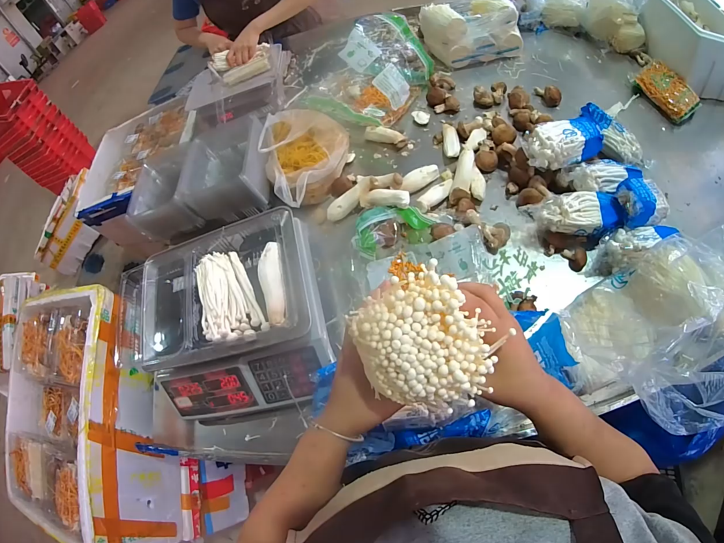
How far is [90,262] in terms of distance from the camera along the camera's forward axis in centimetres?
192.4

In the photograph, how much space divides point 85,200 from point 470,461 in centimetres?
149.7

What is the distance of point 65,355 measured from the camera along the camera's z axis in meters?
0.539

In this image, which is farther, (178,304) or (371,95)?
(371,95)

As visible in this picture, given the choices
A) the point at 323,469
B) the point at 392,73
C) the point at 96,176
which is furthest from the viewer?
the point at 96,176

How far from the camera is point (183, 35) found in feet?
2.843

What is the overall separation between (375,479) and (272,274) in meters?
0.347

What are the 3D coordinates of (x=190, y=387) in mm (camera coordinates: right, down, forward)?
(-295, 206, 547)

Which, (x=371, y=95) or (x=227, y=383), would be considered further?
(x=371, y=95)

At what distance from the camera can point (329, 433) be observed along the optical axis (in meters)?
0.331

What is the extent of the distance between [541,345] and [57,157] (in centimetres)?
353.2

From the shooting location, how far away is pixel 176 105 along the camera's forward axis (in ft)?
3.545

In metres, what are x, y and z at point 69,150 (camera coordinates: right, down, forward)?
(-2.654, -1.074, 2.276)

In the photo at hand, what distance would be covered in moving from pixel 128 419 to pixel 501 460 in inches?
27.58

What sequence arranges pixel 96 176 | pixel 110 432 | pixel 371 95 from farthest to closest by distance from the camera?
1. pixel 96 176
2. pixel 371 95
3. pixel 110 432

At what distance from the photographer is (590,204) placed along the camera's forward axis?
0.525m

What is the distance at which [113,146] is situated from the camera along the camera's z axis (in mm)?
1160

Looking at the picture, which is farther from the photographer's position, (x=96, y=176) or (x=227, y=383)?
(x=96, y=176)

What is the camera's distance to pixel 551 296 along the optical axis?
1.848ft

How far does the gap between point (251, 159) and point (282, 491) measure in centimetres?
58.1

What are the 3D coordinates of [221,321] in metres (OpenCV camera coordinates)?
(-0.204, 0.075, 0.489)

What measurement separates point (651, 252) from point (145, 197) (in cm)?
103.3

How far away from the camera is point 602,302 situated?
467 mm
